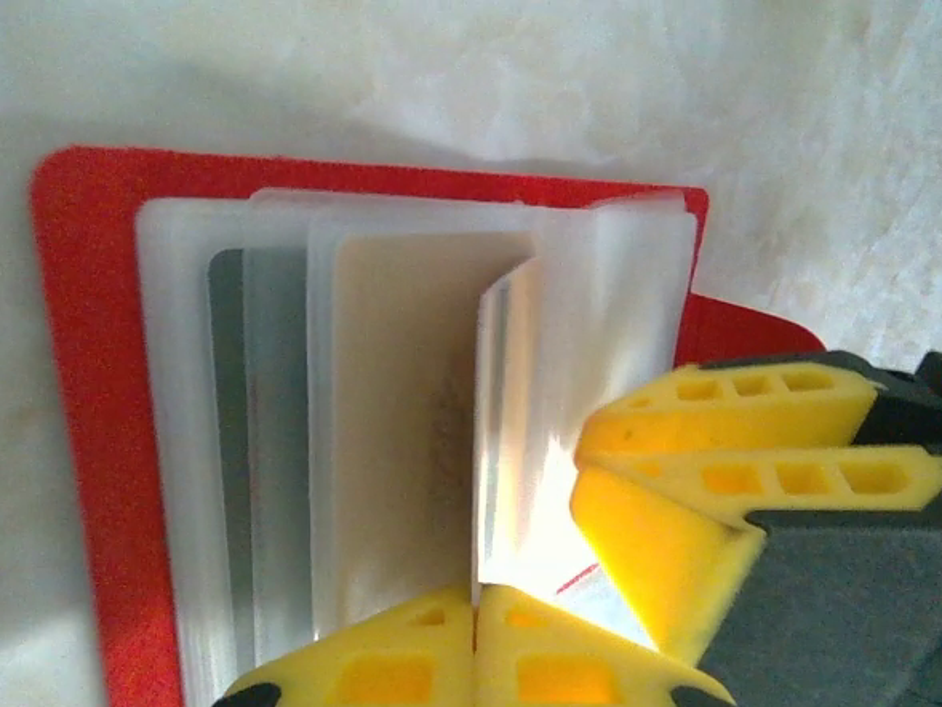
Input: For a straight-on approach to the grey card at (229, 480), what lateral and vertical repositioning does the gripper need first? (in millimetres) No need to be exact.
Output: left by 36, up by 20
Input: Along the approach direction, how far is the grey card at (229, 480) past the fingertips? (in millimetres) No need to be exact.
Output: 7
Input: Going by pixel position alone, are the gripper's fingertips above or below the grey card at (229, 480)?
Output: below
